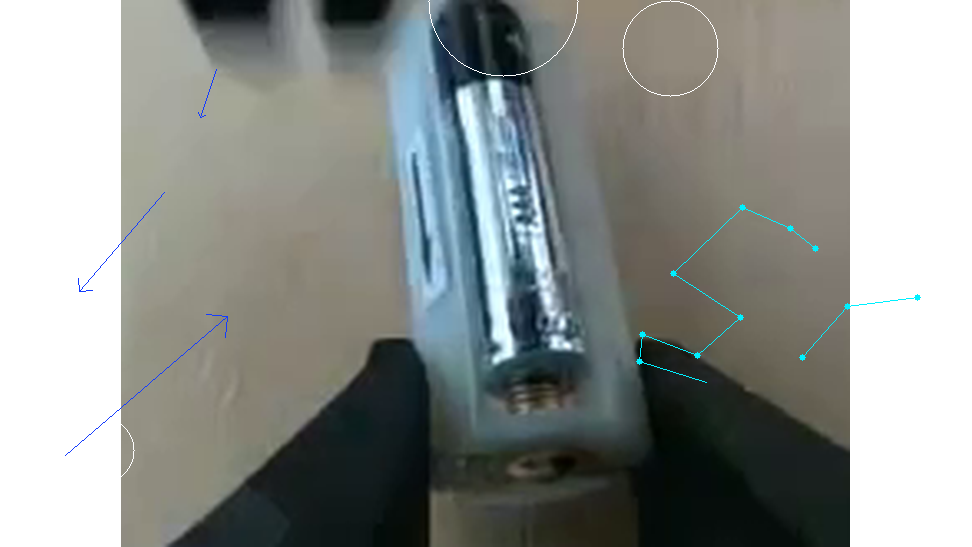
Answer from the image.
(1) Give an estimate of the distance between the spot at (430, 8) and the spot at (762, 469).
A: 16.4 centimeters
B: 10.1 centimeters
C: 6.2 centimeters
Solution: C: 6.2 centimeters
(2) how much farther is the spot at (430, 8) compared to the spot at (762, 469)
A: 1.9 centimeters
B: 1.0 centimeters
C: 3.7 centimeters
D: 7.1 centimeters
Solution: C: 3.7 centimeters
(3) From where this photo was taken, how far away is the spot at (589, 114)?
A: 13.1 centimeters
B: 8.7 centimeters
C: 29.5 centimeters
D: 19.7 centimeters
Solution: A: 13.1 centimeters
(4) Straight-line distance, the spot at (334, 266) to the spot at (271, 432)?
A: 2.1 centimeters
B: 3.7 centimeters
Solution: A: 2.1 centimeters
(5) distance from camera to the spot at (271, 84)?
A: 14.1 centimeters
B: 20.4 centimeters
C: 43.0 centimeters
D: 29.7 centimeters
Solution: A: 14.1 centimeters
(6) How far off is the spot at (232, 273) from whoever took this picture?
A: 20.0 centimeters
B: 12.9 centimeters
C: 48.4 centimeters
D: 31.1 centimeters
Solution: B: 12.9 centimeters
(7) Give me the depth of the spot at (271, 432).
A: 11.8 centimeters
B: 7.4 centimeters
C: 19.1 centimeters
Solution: A: 11.8 centimeters
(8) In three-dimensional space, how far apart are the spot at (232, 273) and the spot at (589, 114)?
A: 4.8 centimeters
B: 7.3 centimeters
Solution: A: 4.8 centimeters
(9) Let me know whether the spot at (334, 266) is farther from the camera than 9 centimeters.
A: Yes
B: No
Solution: A: Yes
